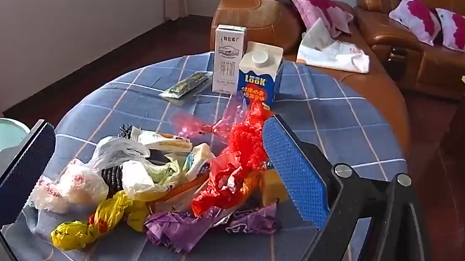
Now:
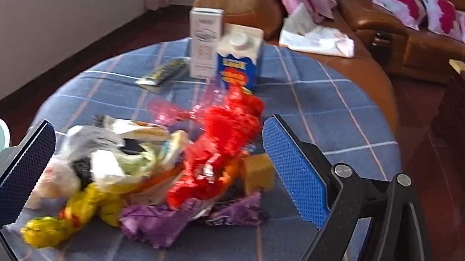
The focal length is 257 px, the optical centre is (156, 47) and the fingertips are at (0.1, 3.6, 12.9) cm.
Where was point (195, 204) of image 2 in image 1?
[216, 212]
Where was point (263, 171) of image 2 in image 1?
[280, 184]
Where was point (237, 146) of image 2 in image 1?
[258, 160]
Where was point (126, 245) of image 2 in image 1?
[150, 250]
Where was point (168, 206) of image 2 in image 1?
[192, 214]
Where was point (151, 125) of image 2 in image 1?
[175, 137]
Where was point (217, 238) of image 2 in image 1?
[234, 244]
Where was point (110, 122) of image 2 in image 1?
[136, 133]
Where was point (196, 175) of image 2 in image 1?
[220, 185]
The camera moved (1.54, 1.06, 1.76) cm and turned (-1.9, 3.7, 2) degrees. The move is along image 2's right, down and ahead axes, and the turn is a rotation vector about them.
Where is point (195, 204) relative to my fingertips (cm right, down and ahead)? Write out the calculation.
In image 1: (216, 212)
Lens distortion: too large to triangulate
Estimated depth: about 20.1 cm
Right of the camera: about 3.6 cm
Down from the camera: about 14.3 cm
From the fingertips = (right, down, depth) - fingertips = (3.6, 14.3, 20.1) - (0.1, 3.6, 12.9) = (3.5, 10.7, 7.2) cm
Is that point where the fingertips would close? no
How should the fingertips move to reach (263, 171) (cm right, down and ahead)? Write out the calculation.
In image 1: (280, 184)
Lens distortion: too large to triangulate
Estimated depth: about 19.9 cm
Right of the camera: about 9.7 cm
Down from the camera: about 11.2 cm
From the fingertips = (right, down, depth) - fingertips = (9.7, 11.2, 19.9) - (0.1, 3.6, 12.9) = (9.6, 7.6, 7.0) cm
Is that point where the fingertips would close? no
